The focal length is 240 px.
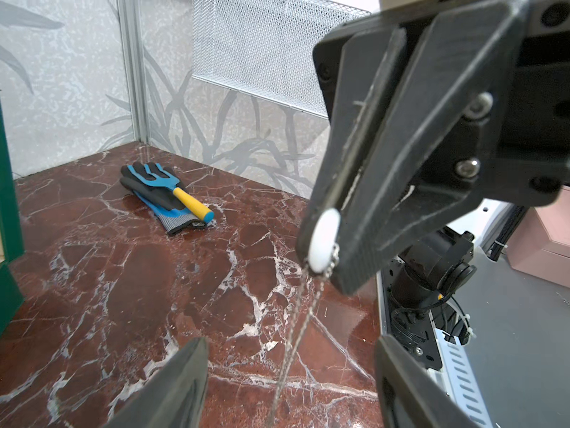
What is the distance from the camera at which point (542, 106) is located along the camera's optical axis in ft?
0.25

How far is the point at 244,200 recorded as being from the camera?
0.58 m

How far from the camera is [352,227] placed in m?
0.06

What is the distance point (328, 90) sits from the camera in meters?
0.11

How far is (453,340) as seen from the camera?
14.68 inches

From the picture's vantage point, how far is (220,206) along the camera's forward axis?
1.763 ft

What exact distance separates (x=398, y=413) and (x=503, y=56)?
4.11 inches

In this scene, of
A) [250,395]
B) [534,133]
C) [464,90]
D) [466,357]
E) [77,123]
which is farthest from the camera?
[77,123]

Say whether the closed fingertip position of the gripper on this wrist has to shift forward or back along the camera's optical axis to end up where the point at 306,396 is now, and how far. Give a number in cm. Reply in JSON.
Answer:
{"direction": "forward", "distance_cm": 17.8}

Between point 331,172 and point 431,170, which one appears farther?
point 431,170

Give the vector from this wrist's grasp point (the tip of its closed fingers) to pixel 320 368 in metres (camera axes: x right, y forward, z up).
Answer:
(0.043, 0.206, -0.131)

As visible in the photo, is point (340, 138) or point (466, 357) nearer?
point (340, 138)

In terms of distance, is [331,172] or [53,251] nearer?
[331,172]

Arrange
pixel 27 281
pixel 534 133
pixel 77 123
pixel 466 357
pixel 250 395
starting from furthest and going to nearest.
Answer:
pixel 77 123 → pixel 466 357 → pixel 27 281 → pixel 250 395 → pixel 534 133

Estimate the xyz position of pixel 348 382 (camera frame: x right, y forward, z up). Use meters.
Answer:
(0.079, 0.295, -0.193)

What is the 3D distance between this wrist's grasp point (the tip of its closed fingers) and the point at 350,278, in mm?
48

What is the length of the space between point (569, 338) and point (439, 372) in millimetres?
320

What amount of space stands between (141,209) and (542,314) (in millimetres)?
805

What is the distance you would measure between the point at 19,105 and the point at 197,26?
15.34 inches

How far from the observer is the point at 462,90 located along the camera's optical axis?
6.0 centimetres

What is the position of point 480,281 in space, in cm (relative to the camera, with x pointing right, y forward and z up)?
(41.6, 50.2, -13.4)

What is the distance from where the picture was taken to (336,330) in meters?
0.35

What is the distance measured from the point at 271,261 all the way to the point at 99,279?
0.25m

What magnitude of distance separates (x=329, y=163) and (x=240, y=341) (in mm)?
298

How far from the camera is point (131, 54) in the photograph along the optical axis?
648mm

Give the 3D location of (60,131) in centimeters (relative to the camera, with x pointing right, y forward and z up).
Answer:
(-51.5, 56.1, 17.9)

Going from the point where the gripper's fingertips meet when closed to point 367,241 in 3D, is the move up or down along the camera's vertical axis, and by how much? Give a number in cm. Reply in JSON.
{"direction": "up", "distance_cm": 4.3}
